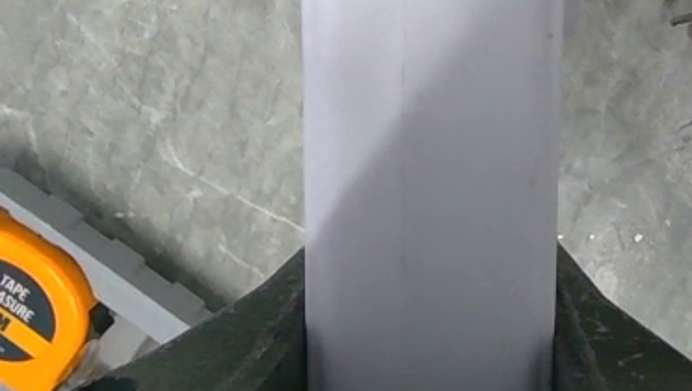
**Question:** the spot at x=408, y=310 further from lens than the spot at x=199, y=99
(Y/N)
**Answer:** N.

**Question:** how far away is the tape measure near x=2, y=306 from the camera in this shot
Use m. Use a full sentence.
**Answer:** The z-distance from the camera to the tape measure near x=2, y=306 is 0.296 metres.

**Question:** Seen from the camera, which is farther off, the spot at x=319, y=155 or the spot at x=4, y=19? Use a full sentence.
**Answer:** Given the spot at x=319, y=155 and the spot at x=4, y=19, the farther one from the lens is the spot at x=4, y=19.

**Question:** The spot at x=4, y=19 to the tape measure near x=2, y=306, how far? Use m. Use a full sentence.
**Answer:** From the spot at x=4, y=19 to the tape measure near x=2, y=306 it is 0.097 metres.

**Question:** what depth is the spot at x=510, y=388 at
Use m. Use a full sentence.
**Answer:** The camera is separated from the spot at x=510, y=388 by 0.092 metres.

